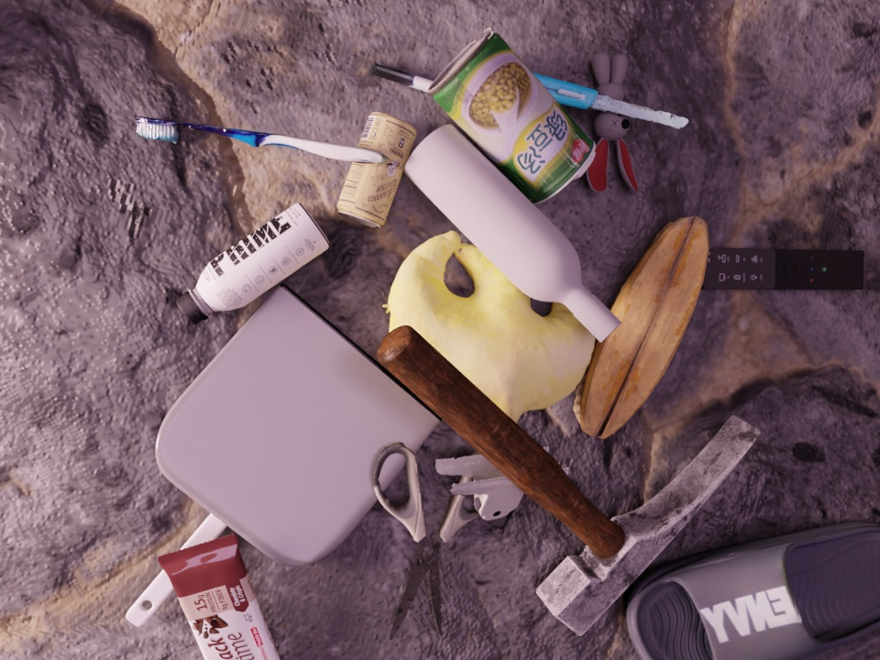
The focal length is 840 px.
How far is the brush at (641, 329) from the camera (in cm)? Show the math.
Edge pixels: (694, 217), (596, 437)
Actual size across the line of sight: about 19.5 cm
Apparent size = sqrt((694 - 596)^2 + (437 - 217)^2) = 241 px
Depth = focal length * actual size / apparent size = 840 * 19.5 / 241 = 68.0 cm
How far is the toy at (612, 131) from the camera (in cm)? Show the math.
Edge pixels: (605, 52), (605, 190)
Actual size across the line of sight: about 11.1 cm
Apparent size = 190 - 52 = 138 px
Depth = focal length * actual size / apparent size = 840 * 11.1 / 138 = 67.6 cm
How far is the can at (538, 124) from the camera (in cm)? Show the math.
Edge pixels: (463, 65), (570, 184)
Actual size across the line of sight: about 12.0 cm
Apparent size = sqrt((570 - 463)^2 + (184 - 65)^2) = 160 px
Depth = focal length * actual size / apparent size = 840 * 12.0 / 160 = 63.0 cm
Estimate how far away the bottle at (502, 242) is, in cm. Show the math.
Edge pixels: (420, 141), (612, 333)
Actual size across the line of sight: about 20.2 cm
Apparent size = sqrt((612 - 420)^2 + (333 - 141)^2) = 272 px
Depth = focal length * actual size / apparent size = 840 * 20.2 / 272 = 62.4 cm
